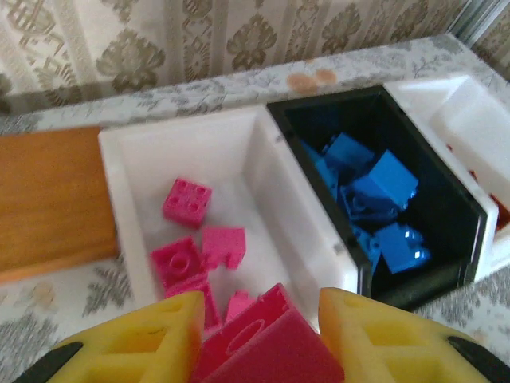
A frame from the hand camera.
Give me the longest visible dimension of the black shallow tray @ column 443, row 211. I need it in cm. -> 18.0 cm.
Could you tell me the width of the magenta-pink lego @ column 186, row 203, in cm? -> 3.2 cm.
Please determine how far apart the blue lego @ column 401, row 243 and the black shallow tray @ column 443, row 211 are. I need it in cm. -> 5.2 cm.
